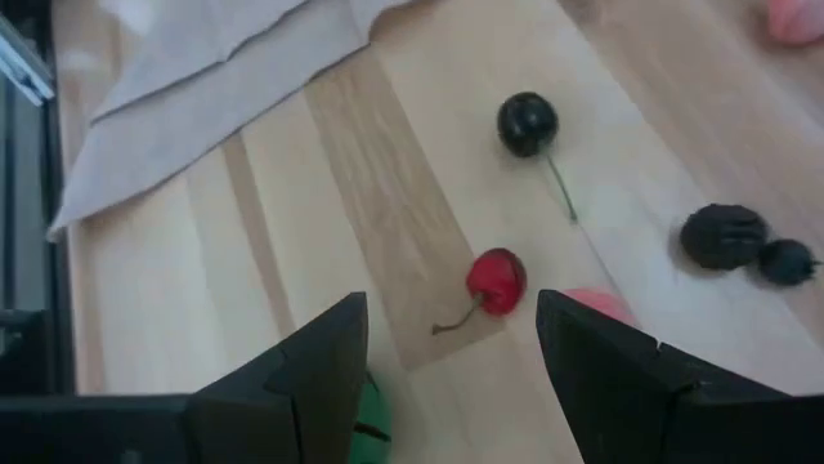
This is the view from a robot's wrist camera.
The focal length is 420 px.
If this image were shown on a transparent display and viewed from its back, is the dark berry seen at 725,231 to the left or right of the small red cherry seen at 496,277? Format: JSON
Answer:
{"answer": "left"}
If your gaze crosses the photo side to side and lands on the small red cherry seen at 496,277 earlier than the dark berry, which edge is it heading toward, left or right? Format: JSON
Answer:
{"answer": "right"}
